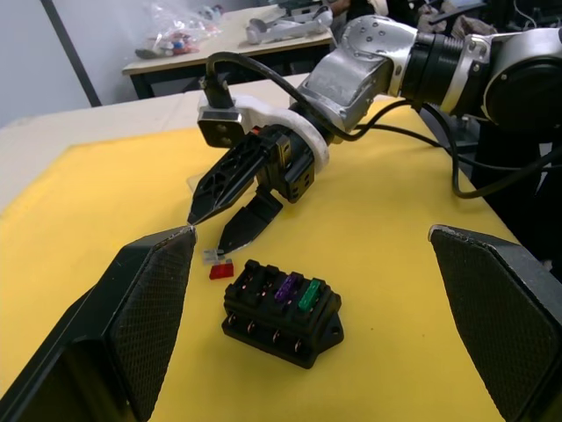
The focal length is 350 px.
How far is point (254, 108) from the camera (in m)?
0.278
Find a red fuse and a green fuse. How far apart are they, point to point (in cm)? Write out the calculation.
Red fuse: pixel (223, 270), depth ≈ 26.3 cm
Green fuse: pixel (307, 301), depth ≈ 19.4 cm
Offset in the image plane ≈ 5.9 cm
Depth offset = 26.3 - 19.4 = 6.9 cm
Straight-line distance = √(offset in the image plane² + depth offset²) = √(5.9² + 6.9²) = 9.1 cm
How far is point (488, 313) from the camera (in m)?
0.074
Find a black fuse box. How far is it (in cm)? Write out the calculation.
Position in the image: (282, 314)
Edge pixels: (226, 287), (342, 336)
Apparent size = √((342 - 226)² + (336 - 287)²) = 126 px
Actual size ≈ 7.5 cm
Depth = focal length · actual size / apparent size = 350 · 7.5 / 126 = 20.8 cm
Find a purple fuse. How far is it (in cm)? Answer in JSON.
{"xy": [282, 294], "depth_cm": 19.9}
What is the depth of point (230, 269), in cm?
26.3
